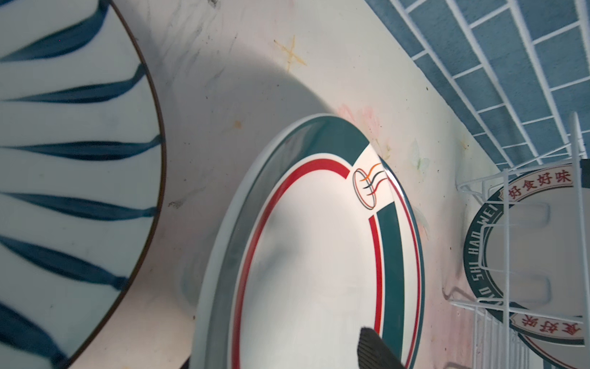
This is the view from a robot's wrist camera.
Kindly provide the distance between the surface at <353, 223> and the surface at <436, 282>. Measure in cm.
Estimated: 17.7 cm.
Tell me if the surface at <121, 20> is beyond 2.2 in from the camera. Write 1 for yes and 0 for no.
1
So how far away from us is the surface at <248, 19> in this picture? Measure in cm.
17.4 cm or so.
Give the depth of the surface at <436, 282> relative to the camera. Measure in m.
I'd say 0.286 m.
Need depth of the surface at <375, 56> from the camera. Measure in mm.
It's roughly 265 mm from the lens.
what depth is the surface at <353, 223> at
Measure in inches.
The depth is 7.4 in.
